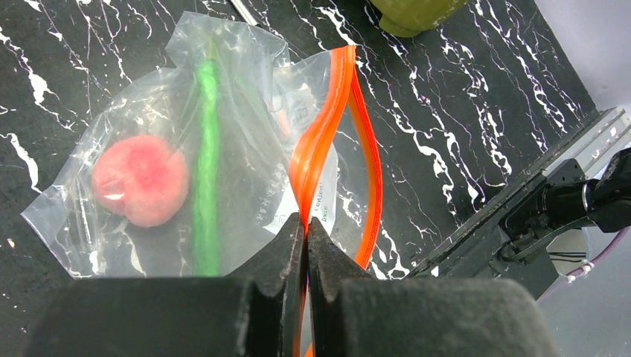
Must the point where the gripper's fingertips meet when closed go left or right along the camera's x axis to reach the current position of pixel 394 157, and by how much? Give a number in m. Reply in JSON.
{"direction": "right", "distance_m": 0.105}

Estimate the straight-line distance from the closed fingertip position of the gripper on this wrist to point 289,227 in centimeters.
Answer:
2.6

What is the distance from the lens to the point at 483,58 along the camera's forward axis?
0.48m

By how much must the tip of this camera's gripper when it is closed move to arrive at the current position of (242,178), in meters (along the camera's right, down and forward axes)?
(-0.066, -0.022, 0.173)

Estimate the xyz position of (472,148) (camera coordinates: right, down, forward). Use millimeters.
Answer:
(224, -46, 440)

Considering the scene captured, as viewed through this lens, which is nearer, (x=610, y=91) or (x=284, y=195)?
(x=284, y=195)

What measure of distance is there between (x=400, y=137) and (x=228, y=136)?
210 mm

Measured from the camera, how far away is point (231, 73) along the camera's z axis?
0.34 meters

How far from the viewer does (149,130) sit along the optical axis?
30.3cm

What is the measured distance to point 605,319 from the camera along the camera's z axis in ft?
1.53

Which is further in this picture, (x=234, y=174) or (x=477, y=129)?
(x=477, y=129)

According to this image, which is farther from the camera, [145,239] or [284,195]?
[284,195]

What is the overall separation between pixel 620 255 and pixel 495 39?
39.8cm

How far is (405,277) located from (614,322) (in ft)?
1.22

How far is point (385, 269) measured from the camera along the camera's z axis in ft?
1.18

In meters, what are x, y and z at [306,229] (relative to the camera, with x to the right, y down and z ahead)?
(-0.001, 0.018, 0.122)

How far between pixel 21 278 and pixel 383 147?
1.198 feet

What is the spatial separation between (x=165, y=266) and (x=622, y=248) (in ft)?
2.20

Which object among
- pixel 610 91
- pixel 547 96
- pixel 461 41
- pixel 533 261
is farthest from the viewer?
pixel 610 91

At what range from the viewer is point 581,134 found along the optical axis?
1.738ft

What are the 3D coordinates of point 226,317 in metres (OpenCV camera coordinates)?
(-0.009, 0.014, 0.033)

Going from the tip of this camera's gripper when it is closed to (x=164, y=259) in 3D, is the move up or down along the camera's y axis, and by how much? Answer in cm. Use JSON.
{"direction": "down", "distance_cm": 5.1}

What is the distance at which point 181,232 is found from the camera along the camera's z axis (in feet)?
0.97

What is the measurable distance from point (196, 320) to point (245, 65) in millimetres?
348

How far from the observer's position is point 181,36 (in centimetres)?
33.0

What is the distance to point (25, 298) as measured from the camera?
9.80 inches

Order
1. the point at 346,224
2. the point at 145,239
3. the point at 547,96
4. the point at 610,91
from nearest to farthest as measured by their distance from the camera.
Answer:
the point at 145,239 < the point at 346,224 < the point at 547,96 < the point at 610,91
